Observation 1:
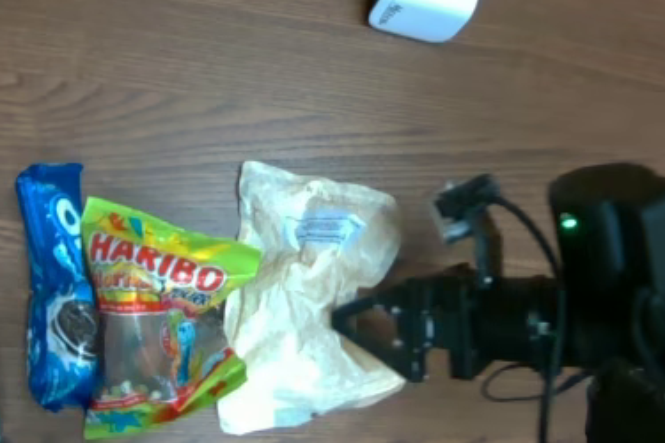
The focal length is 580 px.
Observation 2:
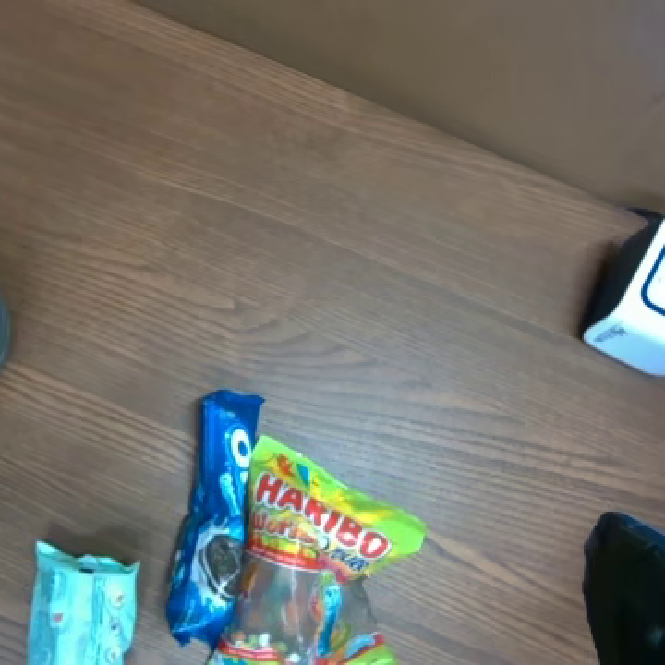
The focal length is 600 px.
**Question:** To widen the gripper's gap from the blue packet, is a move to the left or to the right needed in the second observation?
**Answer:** right

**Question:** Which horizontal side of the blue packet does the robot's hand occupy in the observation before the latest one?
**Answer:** right

